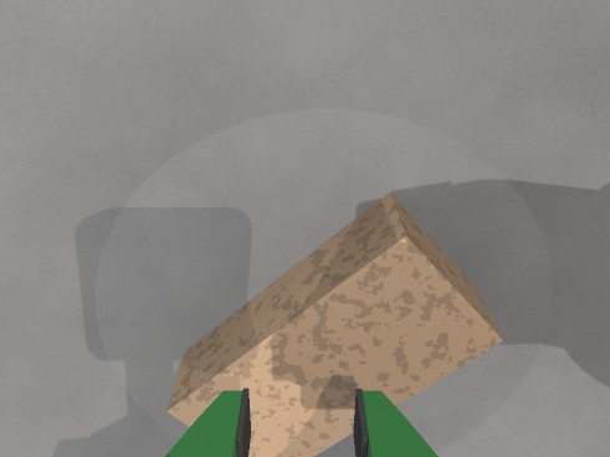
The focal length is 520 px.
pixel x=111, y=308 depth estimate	158 millimetres
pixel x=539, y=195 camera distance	140 millimetres
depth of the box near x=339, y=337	131 millimetres
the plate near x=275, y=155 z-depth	135 millimetres
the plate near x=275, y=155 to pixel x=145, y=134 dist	33 millimetres
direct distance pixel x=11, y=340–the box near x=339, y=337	99 millimetres
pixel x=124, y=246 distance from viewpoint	148 millimetres
